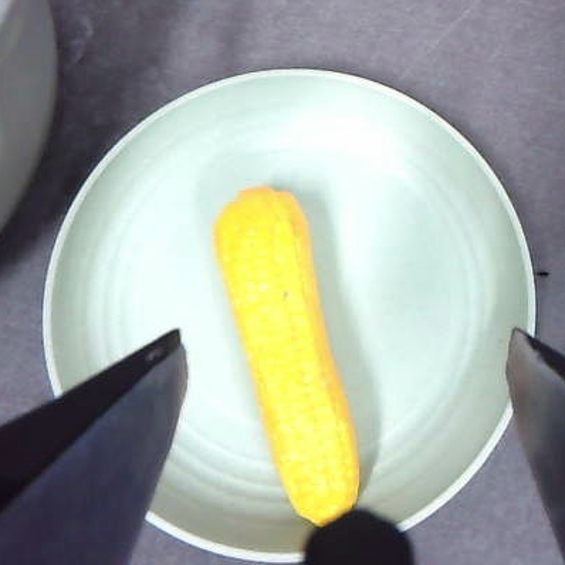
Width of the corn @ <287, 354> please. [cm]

3.3 cm

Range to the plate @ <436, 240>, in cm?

28.9 cm

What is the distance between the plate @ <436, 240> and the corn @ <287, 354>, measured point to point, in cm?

8.8 cm

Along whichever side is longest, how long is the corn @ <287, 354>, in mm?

132 mm

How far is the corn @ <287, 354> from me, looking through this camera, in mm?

246 mm

